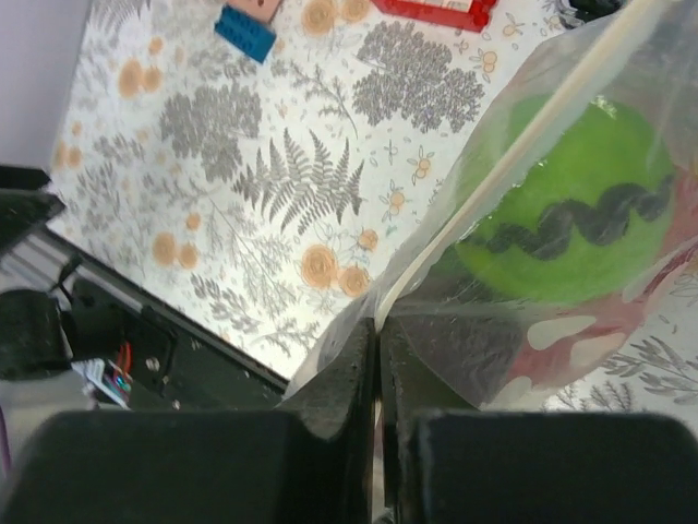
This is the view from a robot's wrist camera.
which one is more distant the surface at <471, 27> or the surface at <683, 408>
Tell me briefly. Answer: The surface at <471, 27> is further.
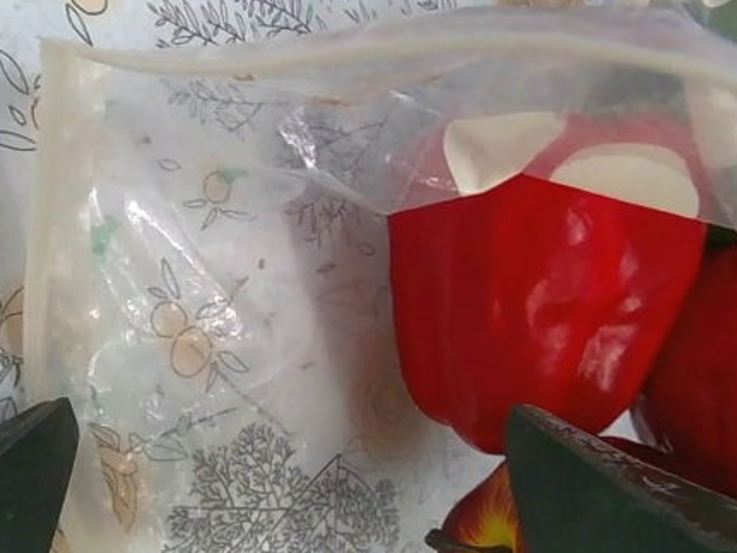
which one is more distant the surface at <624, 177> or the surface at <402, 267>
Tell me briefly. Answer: The surface at <402, 267> is further.
